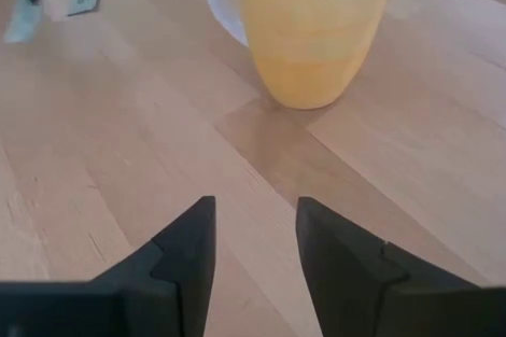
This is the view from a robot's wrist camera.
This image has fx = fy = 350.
> Q: in the tool frame, how should the end effector translate to align with the mug? Tell me briefly.
Approximately 29 mm right and 64 mm up.
> Along the gripper's pointing direction, how far is the fingertip plane from the mug? Tell me briefly.
98 mm.
